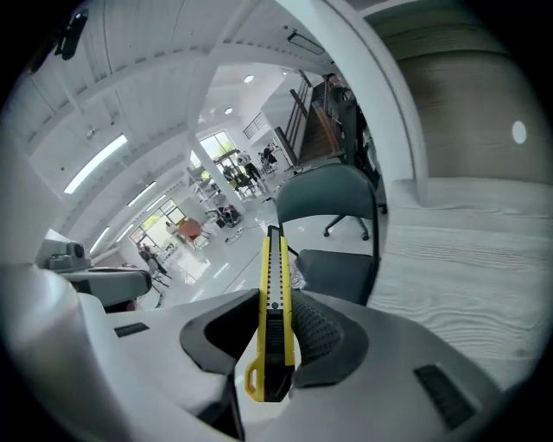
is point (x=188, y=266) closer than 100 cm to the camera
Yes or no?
no
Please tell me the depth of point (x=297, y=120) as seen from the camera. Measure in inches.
138 in
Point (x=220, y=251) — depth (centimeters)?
241 cm
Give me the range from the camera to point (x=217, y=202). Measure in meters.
3.38 m
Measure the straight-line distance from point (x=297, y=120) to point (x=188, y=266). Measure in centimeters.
523 cm
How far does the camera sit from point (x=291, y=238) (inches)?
61 in
